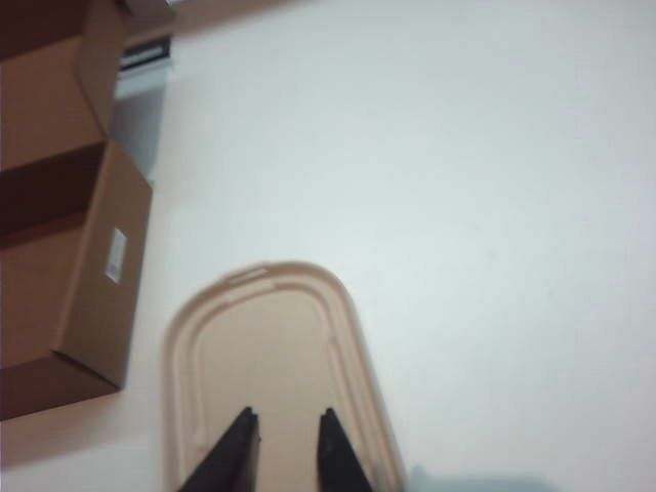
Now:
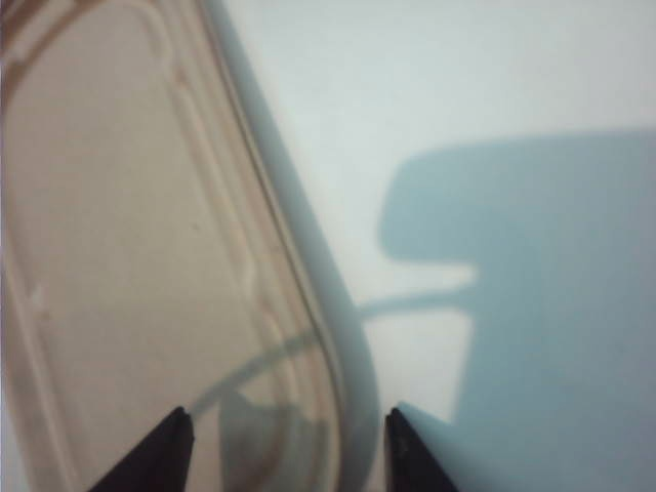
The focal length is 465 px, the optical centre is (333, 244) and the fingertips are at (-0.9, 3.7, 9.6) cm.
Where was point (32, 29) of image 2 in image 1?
[242, 290]
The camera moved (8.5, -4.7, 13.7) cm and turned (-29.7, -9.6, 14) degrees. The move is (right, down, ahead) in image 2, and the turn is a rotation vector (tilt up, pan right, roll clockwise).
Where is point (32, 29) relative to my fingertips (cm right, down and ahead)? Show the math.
Match in image 1: (242, 290)
Lens distortion: small
Corrected for the turn = (242, 290) rotated by (29.7, 9.6, -14) degrees = (301, 53)
Shift in x = 301 − 32 = 269 px
Pixels from centre = 301 − 333 = -32 px
Depth = (focal length × move right − pixels from centre × move ahead) / shift = (465 × 8.5 − (-32) × 13.7) / 269 = (3952.5 − (-438.4)) / 269 = 4390.9 / 269 = 16.3 cm
Right of the camera = (x − centre x) × depth / focal length = (32 − 333) × 16.3 / 465 = -10.6 cm
Down from the camera = (y − centre y) × depth / focal length = (29 − 244) × 16.3 / 465 = -7.5 cm
Offset = (right, down, depth) − fingertips = (-10.6, -7.5, 16.3) − (-0.9, 3.7, 9.6) = (-9.7, -11.2, 6.7) cm
Between the fingers? no
